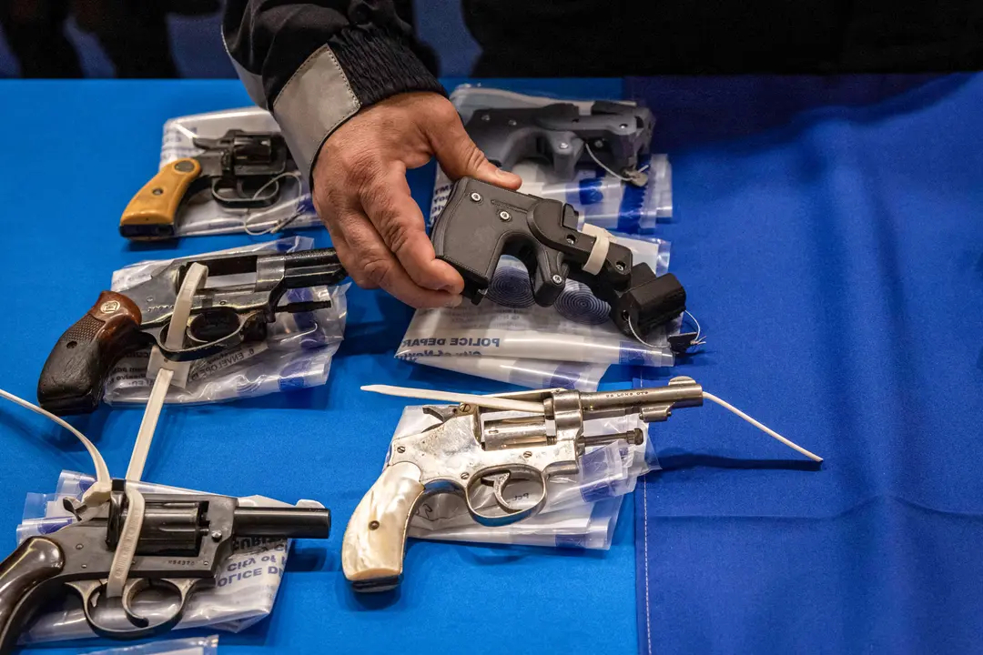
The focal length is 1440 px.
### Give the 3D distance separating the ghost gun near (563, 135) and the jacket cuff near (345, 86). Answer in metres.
0.160 metres

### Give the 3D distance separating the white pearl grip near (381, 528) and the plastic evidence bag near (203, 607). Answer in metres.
0.102 metres

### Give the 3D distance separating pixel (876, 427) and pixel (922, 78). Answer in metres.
0.324 metres

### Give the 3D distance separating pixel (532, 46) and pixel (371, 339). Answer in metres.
0.301 metres

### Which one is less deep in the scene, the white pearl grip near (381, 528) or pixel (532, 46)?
the white pearl grip near (381, 528)

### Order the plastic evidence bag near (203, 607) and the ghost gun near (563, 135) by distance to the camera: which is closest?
the plastic evidence bag

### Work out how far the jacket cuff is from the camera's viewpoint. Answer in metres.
0.871 metres

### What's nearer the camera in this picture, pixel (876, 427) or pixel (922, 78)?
pixel (876, 427)

